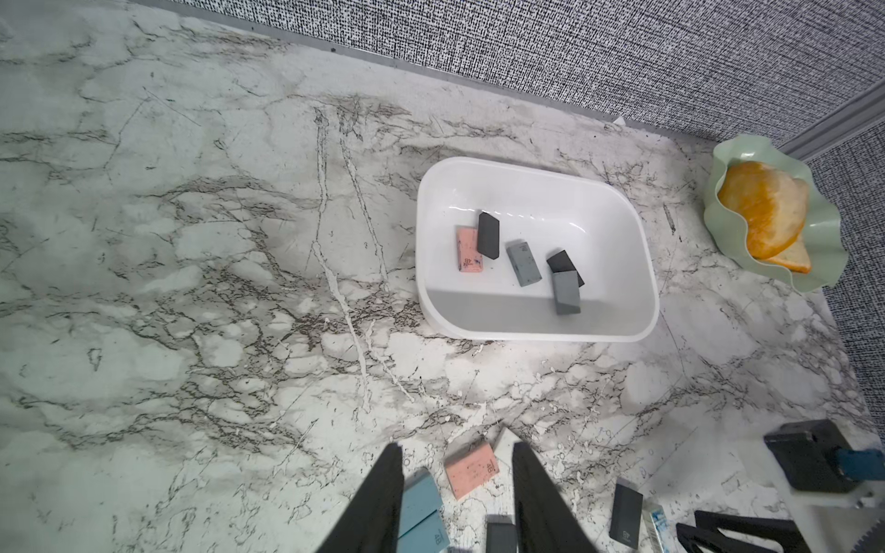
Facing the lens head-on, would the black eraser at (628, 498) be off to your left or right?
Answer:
Left
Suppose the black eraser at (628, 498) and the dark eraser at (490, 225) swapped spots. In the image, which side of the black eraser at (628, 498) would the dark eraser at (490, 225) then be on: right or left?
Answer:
Right
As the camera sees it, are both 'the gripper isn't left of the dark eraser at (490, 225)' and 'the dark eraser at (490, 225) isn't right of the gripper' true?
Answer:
No
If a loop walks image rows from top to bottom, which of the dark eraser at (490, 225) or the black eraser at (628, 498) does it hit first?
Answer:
The dark eraser
